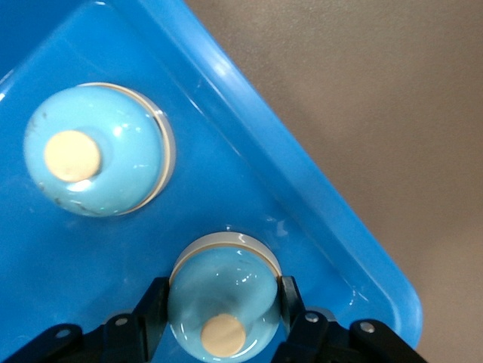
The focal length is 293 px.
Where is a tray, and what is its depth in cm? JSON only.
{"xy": [302, 190], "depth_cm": 12.8}
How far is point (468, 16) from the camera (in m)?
0.15
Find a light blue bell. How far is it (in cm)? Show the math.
Location: (225, 303)
Edge pixels: (168, 297), (278, 297)
Apparent size = 278 - 168 = 110 px
Real size: about 5.2 cm
Depth = focal length * real size / apparent size = 293 * 5.2 / 110 = 13.9 cm
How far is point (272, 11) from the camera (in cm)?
14.4
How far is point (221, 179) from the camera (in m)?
0.16
